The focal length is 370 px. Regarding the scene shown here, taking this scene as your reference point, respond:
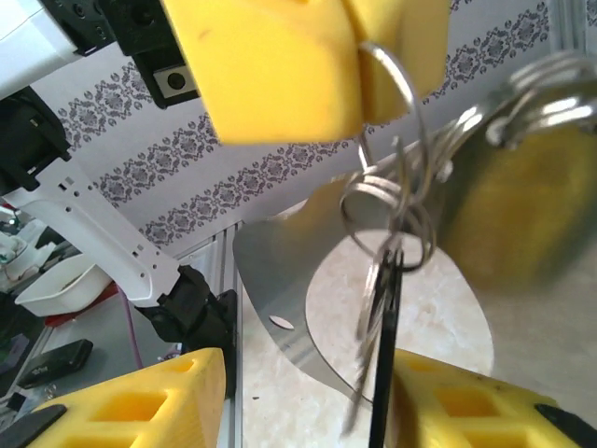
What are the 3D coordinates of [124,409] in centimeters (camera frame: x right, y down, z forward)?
(-3.4, 3.6, 7.1)

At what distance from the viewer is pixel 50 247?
4.174ft

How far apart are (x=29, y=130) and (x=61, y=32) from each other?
0.620ft

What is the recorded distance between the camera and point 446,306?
427 mm

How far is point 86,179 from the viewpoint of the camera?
0.398m

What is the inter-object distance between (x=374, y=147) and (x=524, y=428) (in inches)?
29.27

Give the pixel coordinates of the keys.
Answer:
(381,372)

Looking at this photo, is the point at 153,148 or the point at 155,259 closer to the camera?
the point at 155,259

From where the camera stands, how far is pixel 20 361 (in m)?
0.841

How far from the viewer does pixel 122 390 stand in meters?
0.070

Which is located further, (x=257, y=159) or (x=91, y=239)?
(x=257, y=159)

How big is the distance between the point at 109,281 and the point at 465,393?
0.922 metres

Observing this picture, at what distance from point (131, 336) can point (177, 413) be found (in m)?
0.689

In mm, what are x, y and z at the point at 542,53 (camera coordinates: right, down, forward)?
(470, -336, 701)

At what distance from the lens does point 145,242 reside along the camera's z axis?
451 mm

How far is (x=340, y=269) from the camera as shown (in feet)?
1.826

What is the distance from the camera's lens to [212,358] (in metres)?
0.083
